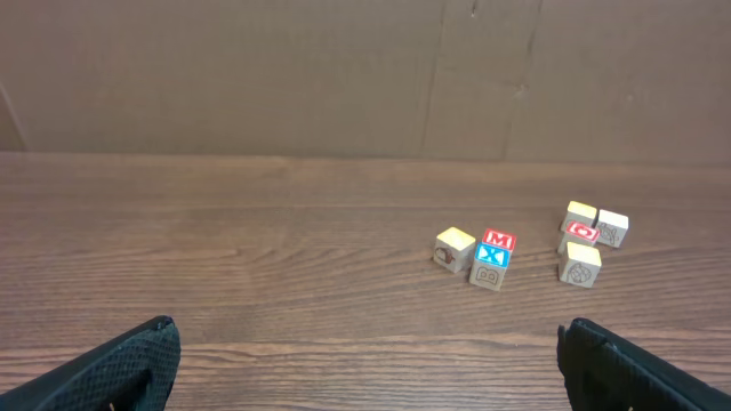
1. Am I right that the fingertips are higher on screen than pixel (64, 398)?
yes
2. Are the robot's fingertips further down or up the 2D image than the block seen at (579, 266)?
down
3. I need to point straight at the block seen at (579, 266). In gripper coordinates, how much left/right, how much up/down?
0.209 m to the right / 0.140 m down
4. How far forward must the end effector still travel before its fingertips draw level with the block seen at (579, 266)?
approximately 0.229 m
